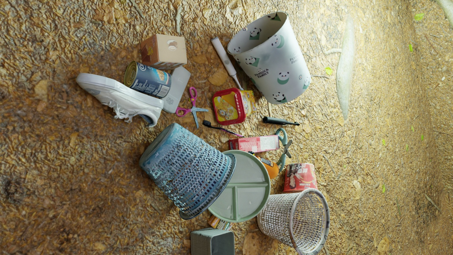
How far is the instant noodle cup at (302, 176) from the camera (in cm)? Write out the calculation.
Endpoints: (284, 181), (316, 181)
Actual span ~ 12.5 cm
Apparent span = 316 - 284 = 32 px
Focal length ~ 320 px
Depth = focal length * actual span / apparent span = 320 * 12.5 / 32 = 125.0 cm
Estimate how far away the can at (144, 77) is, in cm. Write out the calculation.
Endpoints: (125, 72), (170, 88)
Actual span ~ 13.2 cm
Apparent span = sqrt((170 - 125)**2 + (88 - 72)**2) = 48 px
Depth = focal length * actual span / apparent span = 320 * 13.2 / 48 = 88.0 cm
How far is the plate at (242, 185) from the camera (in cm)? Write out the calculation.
Endpoints: (250, 153), (231, 222)
Actual span ~ 23.0 cm
Apparent span = sqrt((250 - 231)**2 + (222 - 153)**2) = 72 px
Depth = focal length * actual span / apparent span = 320 * 23.0 / 72 = 102.2 cm
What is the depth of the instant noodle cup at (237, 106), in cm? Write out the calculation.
Endpoints: (213, 106), (255, 106)
Actual span ~ 14.4 cm
Apparent span = 255 - 213 = 42 px
Depth = focal length * actual span / apparent span = 320 * 14.4 / 42 = 109.7 cm
